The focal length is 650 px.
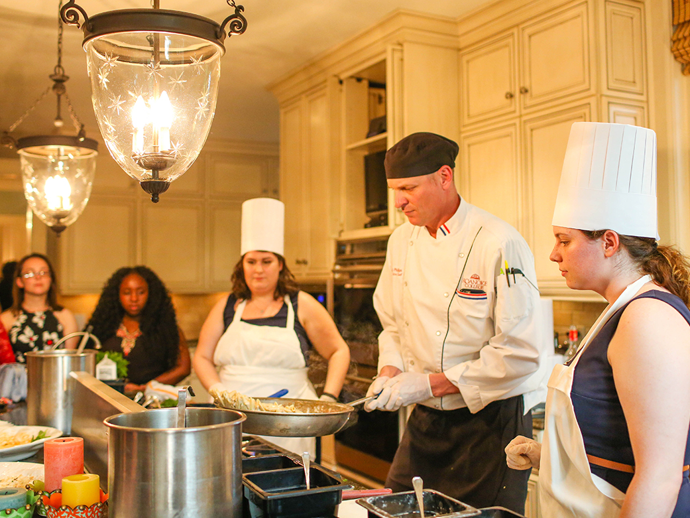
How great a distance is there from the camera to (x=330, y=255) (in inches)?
165

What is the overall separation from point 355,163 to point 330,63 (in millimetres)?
654

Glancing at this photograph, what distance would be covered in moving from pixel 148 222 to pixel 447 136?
11.4ft

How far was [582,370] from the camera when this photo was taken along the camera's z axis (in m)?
1.17

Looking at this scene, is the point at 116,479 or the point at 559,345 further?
the point at 559,345

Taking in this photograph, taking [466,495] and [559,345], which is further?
[559,345]

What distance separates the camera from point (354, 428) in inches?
151

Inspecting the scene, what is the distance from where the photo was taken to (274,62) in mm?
4187

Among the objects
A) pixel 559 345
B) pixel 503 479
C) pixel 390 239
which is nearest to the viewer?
pixel 503 479

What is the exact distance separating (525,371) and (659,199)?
1335 mm

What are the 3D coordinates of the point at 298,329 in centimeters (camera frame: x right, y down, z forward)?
(-20, 30, 275)

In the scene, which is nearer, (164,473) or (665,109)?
(164,473)

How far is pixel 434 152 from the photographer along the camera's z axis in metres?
2.06

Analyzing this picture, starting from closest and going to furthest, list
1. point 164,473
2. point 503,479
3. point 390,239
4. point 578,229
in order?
1. point 164,473
2. point 578,229
3. point 503,479
4. point 390,239

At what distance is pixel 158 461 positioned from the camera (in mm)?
980

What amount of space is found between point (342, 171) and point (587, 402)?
3.00 metres

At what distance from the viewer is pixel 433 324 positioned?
2127mm

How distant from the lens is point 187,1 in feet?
10.5

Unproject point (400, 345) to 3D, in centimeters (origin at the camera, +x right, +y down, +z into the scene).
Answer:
(20, 31, 234)

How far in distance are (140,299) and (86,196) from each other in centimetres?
145

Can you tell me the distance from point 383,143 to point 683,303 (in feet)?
9.05

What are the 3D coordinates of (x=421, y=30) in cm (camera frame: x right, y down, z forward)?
(41, -121, 346)

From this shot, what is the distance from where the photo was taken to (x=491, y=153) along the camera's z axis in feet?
10.8
